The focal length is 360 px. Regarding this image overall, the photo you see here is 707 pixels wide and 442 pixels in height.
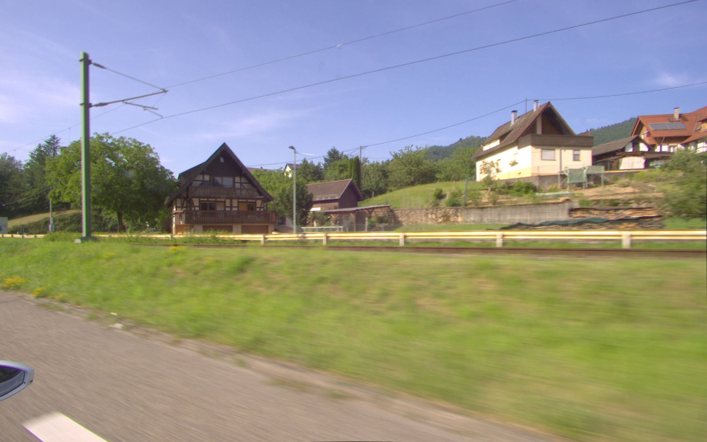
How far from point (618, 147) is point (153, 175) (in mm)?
60307

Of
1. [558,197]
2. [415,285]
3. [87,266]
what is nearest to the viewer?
[415,285]

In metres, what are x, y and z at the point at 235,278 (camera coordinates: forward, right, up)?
(7.59, -2.48, -1.02)

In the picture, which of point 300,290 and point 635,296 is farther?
point 300,290

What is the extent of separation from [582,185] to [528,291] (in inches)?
1525

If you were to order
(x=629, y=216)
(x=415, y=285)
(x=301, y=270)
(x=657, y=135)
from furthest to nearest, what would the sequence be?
(x=657, y=135), (x=629, y=216), (x=301, y=270), (x=415, y=285)

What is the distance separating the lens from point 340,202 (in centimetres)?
3722

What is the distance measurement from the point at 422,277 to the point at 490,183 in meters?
34.4

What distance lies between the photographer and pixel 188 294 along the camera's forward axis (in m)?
6.76

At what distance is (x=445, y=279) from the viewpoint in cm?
579

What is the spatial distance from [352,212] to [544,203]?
54.8ft

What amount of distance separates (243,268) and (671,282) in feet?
24.1

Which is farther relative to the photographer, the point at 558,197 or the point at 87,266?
the point at 558,197

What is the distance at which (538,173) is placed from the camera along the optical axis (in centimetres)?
4530

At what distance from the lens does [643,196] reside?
30534 millimetres

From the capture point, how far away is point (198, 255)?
9249mm

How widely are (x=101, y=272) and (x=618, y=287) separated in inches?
423

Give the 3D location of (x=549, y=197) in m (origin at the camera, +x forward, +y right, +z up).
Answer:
(34.15, 18.52, 2.69)

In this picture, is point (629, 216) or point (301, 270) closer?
point (301, 270)

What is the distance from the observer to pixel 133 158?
4228cm

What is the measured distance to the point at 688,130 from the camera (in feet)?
184

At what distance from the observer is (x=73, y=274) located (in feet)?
30.6

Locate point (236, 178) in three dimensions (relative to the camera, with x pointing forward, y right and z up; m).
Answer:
(39.41, -12.78, 5.22)
